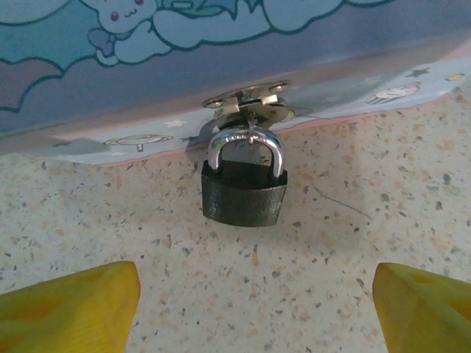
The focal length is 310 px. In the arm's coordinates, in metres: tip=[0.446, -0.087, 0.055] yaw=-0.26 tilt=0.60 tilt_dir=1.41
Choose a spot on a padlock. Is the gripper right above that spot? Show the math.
Padlock: pixel (243, 191)
Spot straight below the gripper: (261, 256)
Error right in the image ≈ -0.004 m
Error up in the image ≈ 0.028 m
Image right, in the arm's axes = (cos(yaw), sin(yaw)) = (cos(-0.26), sin(-0.26)) = (0.966, -0.257)
Image up, in the arm's axes = (-sin(yaw), cos(yaw)) = (0.257, 0.966)
Move = error right · image right + error up · image up = -0.004 · (0.966, -0.257) + 0.028 · (0.257, 0.966) = (0.003, 0.028) m
Target = tip + move = (0.446, -0.087) + (0.003, 0.028) = (0.449, -0.059) m
Distance to move = √(0.003² + 0.028²) = 0.028 m
Lined up (within 0.02 m)? 0.028 ≥ 0.02, so no
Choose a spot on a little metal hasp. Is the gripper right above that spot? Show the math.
Little metal hasp: pixel (246, 101)
Spot straight below the gripper: (261, 256)
Error right in the image ≈ -0.001 m
Error up in the image ≈ 0.049 m
Image right, in the arm's axes = (cos(yaw), sin(yaw)) = (cos(-0.26), sin(-0.26)) = (0.966, -0.257)
Image up, in the arm's axes = (-sin(yaw), cos(yaw)) = (0.257, 0.966)
Move = error right · image right + error up · image up = -0.001 · (0.966, -0.257) + 0.049 · (0.257, 0.966) = (0.012, 0.048) m
Target = tip + move = (0.446, -0.087) + (0.012, 0.048) = (0.458, -0.039) m
Distance to move = √(0.012² + 0.048²) = 0.049 m
Lined up (within 0.02 m)? 0.049 ≥ 0.02, so no
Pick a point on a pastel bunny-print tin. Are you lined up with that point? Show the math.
Pastel bunny-print tin: pixel (235, 44)
Spot straight below the gripper: (261, 256)
Error right in the image ≈ -0.002 m
Error up in the image ≈ 0.057 m
Image right, in the arm's axes = (cos(yaw), sin(yaw)) = (cos(-0.26), sin(-0.26)) = (0.966, -0.257)
Image up, in the arm's axes = (-sin(yaw), cos(yaw)) = (0.257, 0.966)
Move = error right · image right + error up · image up = -0.002 · (0.966, -0.257) + 0.057 · (0.257, 0.966) = (0.013, 0.056) m
Target = tip + move = (0.446, -0.087) + (0.013, 0.056) = (0.459, -0.031) m
Distance to move = √(0.013² + 0.056²) = 0.057 m
Lined up (within 0.02 m)? 0.057 ≥ 0.02, so no
